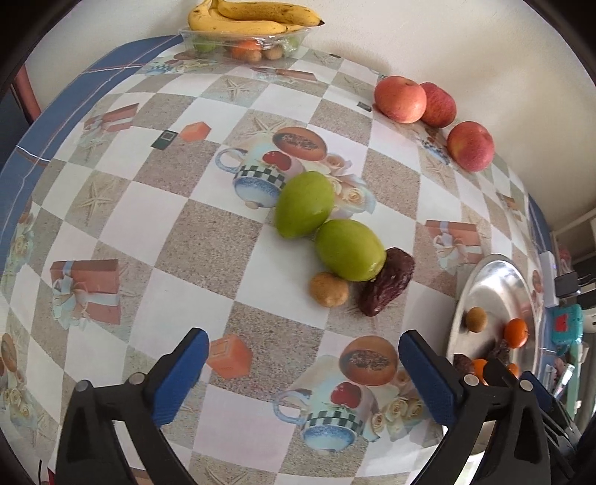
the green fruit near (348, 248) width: 5 centimetres.
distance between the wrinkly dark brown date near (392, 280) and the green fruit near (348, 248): 4 centimetres.
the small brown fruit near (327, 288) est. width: 3 centimetres.
